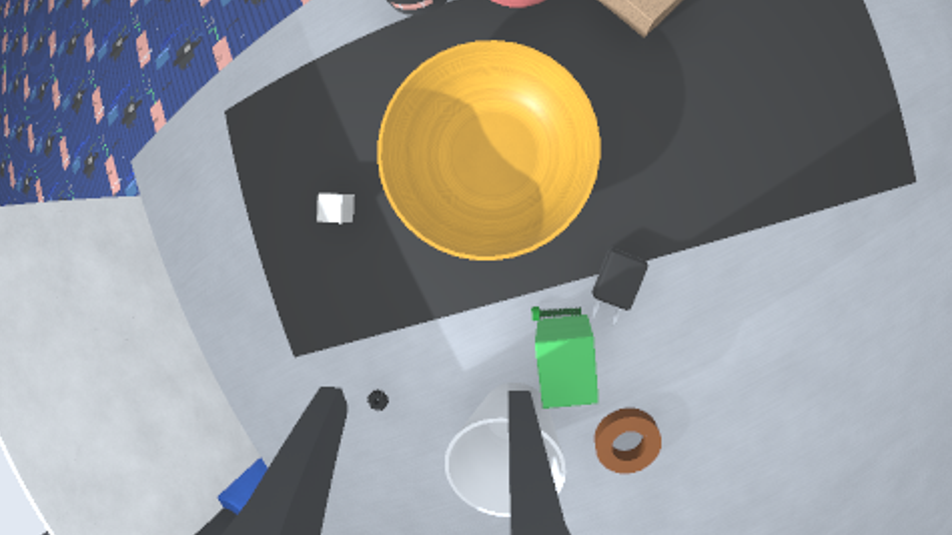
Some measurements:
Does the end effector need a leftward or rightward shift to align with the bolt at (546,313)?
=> right
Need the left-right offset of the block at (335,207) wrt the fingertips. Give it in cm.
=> left 11.9 centimeters
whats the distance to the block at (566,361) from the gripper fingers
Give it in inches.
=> ~7.9 inches
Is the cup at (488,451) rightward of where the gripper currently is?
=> yes
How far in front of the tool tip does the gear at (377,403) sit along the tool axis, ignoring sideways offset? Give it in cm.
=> ~18.9 centimeters
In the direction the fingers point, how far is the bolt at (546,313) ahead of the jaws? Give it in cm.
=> ~20.6 centimeters
